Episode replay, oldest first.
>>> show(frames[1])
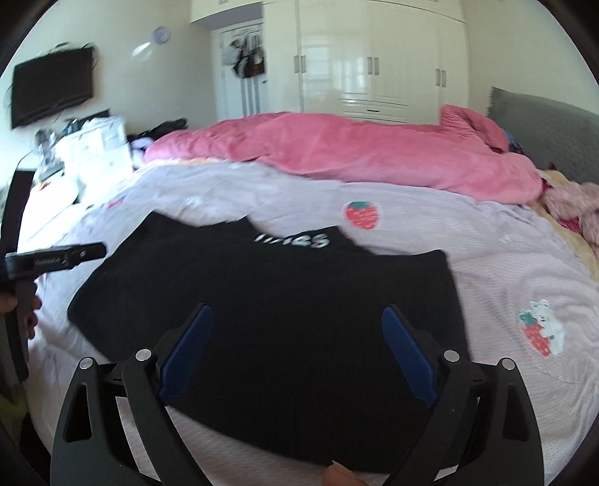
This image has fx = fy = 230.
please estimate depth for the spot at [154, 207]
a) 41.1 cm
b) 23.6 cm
a

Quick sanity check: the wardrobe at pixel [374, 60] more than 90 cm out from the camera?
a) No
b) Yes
b

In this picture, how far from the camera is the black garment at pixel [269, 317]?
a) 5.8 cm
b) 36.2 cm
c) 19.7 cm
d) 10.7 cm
c

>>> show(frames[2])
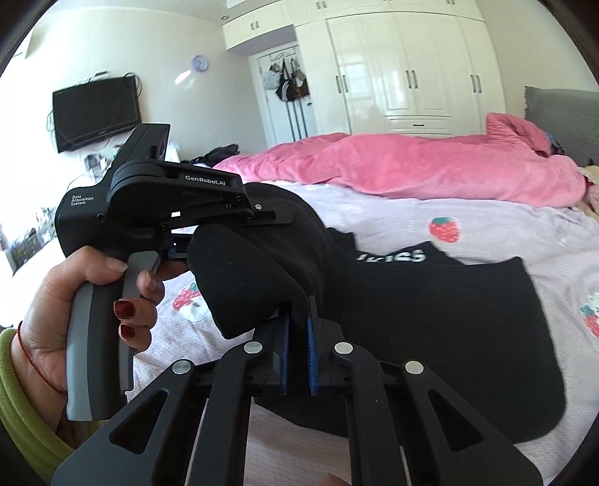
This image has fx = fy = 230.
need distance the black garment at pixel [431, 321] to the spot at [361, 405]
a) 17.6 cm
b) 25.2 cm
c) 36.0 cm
a

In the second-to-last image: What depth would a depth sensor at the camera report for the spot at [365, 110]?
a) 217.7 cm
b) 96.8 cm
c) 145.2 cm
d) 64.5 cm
a

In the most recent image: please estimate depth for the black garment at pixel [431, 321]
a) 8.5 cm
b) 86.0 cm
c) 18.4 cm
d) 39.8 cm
c

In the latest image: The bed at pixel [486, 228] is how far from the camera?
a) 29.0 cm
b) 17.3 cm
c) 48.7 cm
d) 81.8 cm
a

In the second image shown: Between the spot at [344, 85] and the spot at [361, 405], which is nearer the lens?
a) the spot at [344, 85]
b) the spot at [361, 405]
b

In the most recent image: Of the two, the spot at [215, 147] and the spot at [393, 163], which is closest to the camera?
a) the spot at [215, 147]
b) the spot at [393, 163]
b

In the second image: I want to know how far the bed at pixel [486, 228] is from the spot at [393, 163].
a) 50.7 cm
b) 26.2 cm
b

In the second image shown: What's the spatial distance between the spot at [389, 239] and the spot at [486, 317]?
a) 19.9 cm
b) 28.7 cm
a

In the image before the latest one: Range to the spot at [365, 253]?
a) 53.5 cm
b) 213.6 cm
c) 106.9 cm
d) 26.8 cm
d

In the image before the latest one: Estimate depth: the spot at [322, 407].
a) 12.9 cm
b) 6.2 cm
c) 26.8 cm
a

